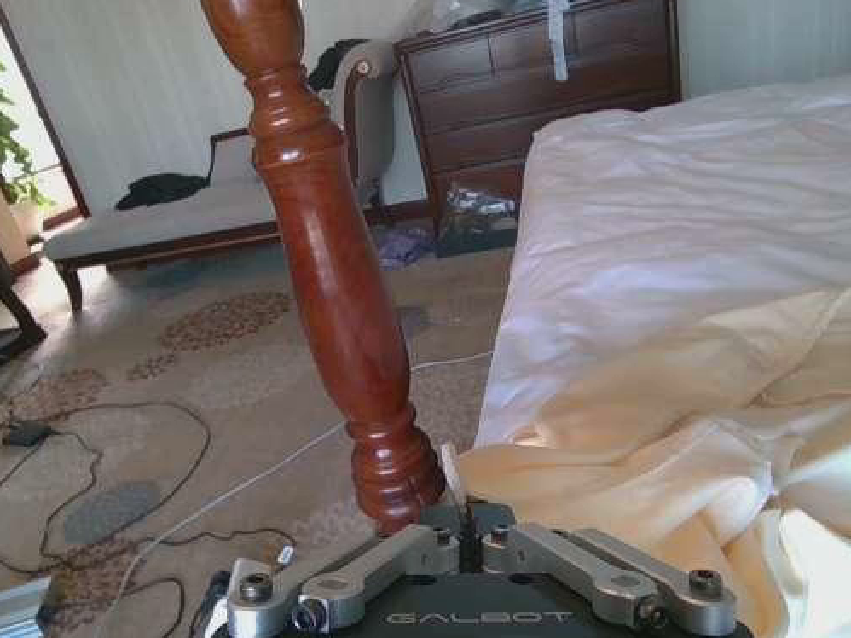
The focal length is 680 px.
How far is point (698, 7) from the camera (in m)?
3.086
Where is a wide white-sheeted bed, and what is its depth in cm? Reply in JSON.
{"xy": [693, 202], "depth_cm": 87.2}
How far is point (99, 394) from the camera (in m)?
2.408
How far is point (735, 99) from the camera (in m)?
1.422
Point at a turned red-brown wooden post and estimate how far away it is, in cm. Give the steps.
Position in the image: (319, 251)
Edges: (282, 240), (361, 215)
Apparent size = sqrt((361 - 282)^2 + (240 - 215)^2) = 83 px
Actual size: about 7.8 cm
Depth = focal length * actual size / apparent size = 680 * 7.8 / 83 = 63.9 cm
